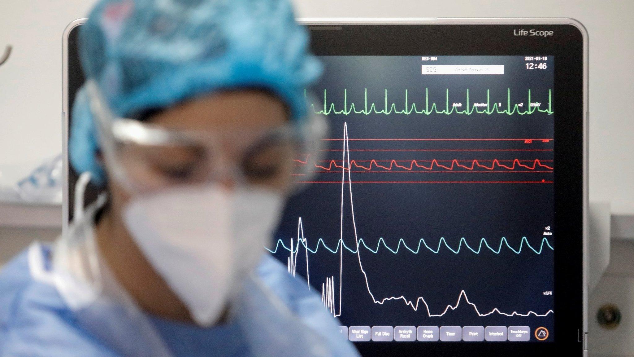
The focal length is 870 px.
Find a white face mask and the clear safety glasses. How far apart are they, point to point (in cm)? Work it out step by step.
White face mask: at (203, 239), depth ≈ 58.9 cm
Clear safety glasses: at (204, 152), depth ≈ 57.1 cm
Difference across the image ≈ 5.8 cm
Depth difference = 58.9 − 57.1 = 1.8 cm
Straight-line distance = √(difference across the image² + depth difference²) = √(5.8² + 1.8²) = 6.1 cm
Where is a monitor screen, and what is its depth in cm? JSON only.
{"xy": [430, 198], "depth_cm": 92.9}
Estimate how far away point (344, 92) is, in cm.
93.0
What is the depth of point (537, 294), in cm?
92.3
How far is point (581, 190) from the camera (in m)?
0.920
